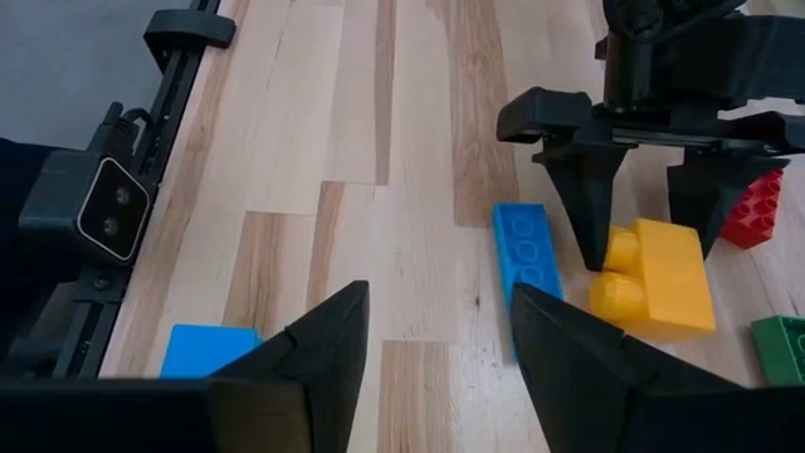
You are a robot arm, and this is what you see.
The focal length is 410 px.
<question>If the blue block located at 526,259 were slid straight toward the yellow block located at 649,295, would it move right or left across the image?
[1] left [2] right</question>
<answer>2</answer>
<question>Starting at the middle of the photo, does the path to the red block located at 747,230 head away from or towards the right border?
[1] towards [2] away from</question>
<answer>1</answer>
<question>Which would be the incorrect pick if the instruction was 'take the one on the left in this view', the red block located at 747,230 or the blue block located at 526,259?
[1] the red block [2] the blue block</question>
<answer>1</answer>
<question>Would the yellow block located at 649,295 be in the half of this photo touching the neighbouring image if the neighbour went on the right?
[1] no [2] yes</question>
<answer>2</answer>
